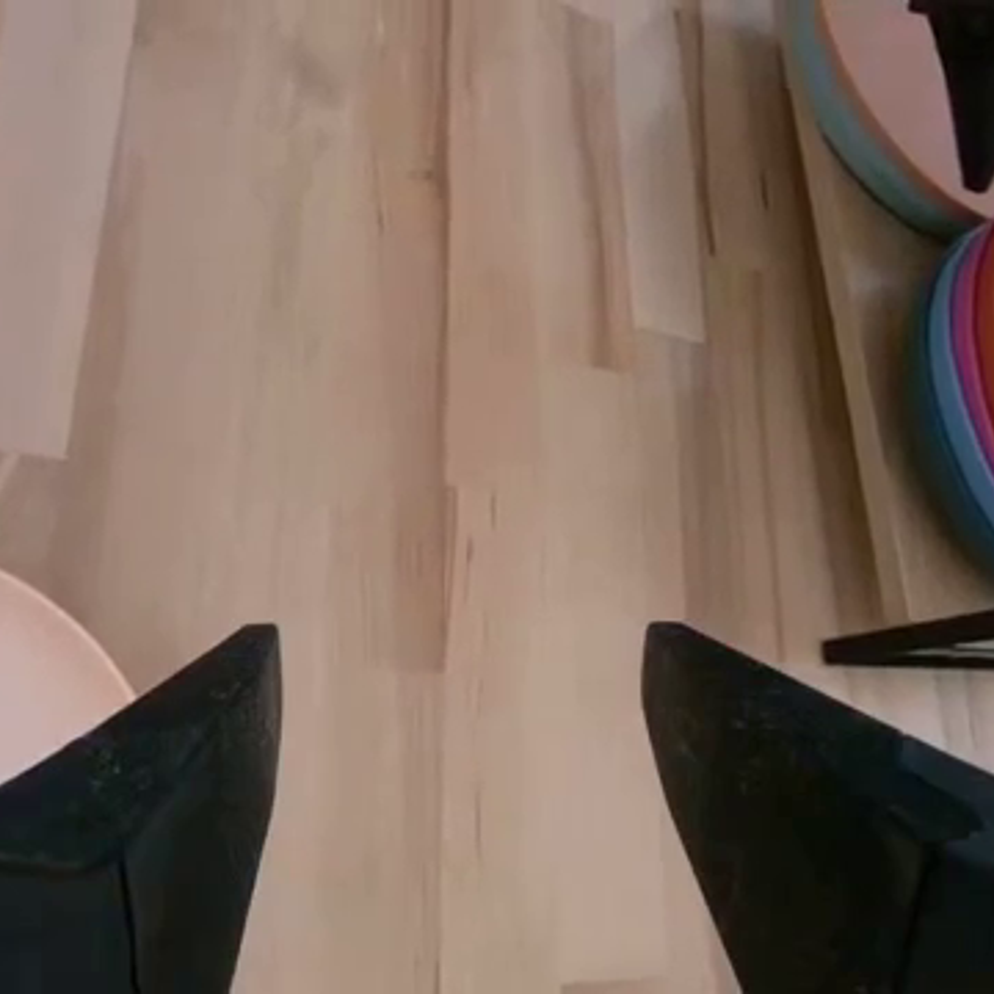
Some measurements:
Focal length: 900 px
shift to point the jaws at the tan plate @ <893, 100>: 8.8 inches to the right, then 3.4 inches up
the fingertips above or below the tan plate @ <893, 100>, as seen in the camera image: below
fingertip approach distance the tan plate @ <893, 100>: 14.1 inches
